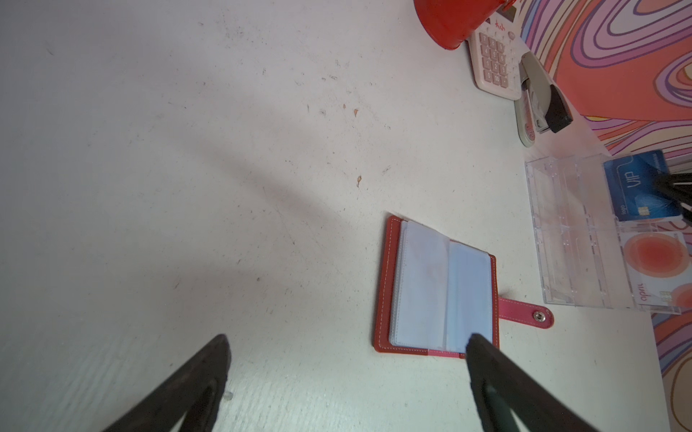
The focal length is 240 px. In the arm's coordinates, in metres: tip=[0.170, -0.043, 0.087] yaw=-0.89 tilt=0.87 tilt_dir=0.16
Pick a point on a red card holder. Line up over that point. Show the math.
Red card holder: at (517, 311)
Spot straight below the gripper: (284, 322)
Error right in the image ≈ 0.254 m
Error up in the image ≈ -0.006 m (measured in the arm's xy plane; from this camera angle, the point appears above the landing spot)
Image right, in the arm's axes = (cos(yaw), sin(yaw)) = (cos(-0.89), sin(-0.89)) = (0.629, -0.777)
Image up, in the arm's axes = (-sin(yaw), cos(yaw)) = (0.777, 0.629)
Move = error right · image right + error up · image up = 0.254 · (0.629, -0.777) + (-0.006) · (0.777, 0.629) = (0.155, -0.201) m
Goal = tip + move = (0.170, -0.043) + (0.155, -0.201) = (0.325, -0.244) m
Length of the move = √(0.155² + (-0.201)²) = 0.254 m
Lined up before moving (within 0.02 m)? 0.254 ≥ 0.02, so no
